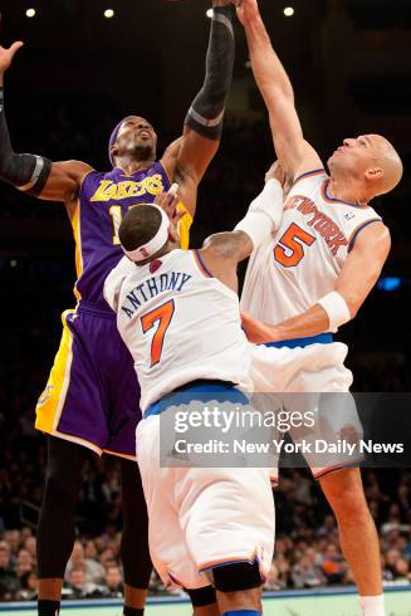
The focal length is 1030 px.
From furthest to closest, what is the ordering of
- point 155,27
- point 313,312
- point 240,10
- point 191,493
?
point 155,27 → point 240,10 → point 313,312 → point 191,493

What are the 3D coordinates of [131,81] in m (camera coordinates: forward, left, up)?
(22.20, 1.60, 4.89)

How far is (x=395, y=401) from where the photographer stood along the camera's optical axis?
47.4 feet

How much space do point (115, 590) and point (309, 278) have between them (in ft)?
21.9

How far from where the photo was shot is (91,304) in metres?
5.64

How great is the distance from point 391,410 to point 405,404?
4.40 m

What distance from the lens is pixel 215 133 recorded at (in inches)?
231

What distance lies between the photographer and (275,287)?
5.64 metres

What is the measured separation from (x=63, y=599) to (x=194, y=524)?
6.18m

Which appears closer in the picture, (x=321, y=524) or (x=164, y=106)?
(x=321, y=524)

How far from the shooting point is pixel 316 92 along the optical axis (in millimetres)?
22832

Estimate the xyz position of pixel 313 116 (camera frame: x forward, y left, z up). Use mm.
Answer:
(22337, -2347, 4163)

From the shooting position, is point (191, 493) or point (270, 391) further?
point (270, 391)

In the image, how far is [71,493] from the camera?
17.5 ft

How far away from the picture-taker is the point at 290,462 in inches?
249

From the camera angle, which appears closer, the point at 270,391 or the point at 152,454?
the point at 152,454

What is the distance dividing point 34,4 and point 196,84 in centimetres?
380

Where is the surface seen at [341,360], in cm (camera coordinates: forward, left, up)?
(551, -73, -28)

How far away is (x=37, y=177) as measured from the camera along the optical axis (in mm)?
5758

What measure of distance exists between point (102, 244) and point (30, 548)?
23.3 feet

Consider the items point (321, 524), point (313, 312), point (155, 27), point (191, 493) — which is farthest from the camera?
point (155, 27)

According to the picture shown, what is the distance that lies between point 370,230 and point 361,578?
6.10 feet

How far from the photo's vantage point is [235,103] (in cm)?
2453
